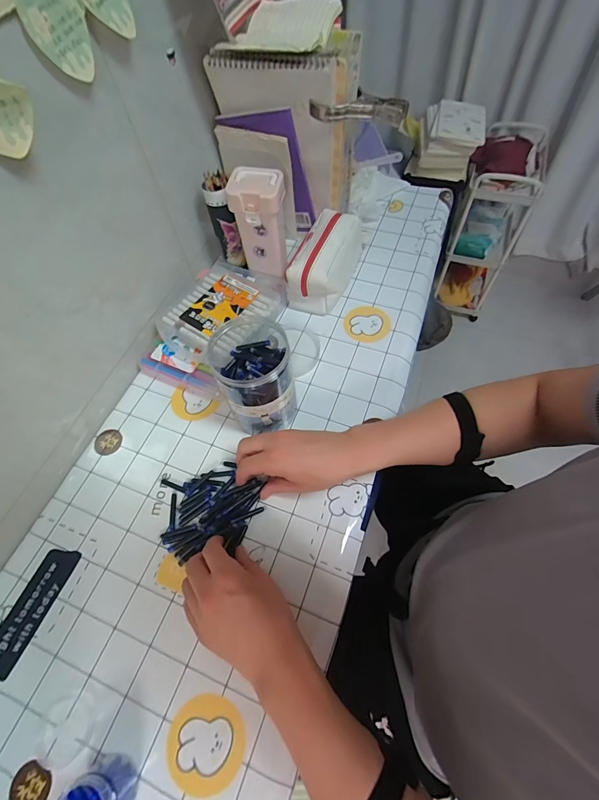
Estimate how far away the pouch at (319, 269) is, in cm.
62.6
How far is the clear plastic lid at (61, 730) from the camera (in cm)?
36.8
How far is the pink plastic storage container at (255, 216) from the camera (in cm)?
59.3
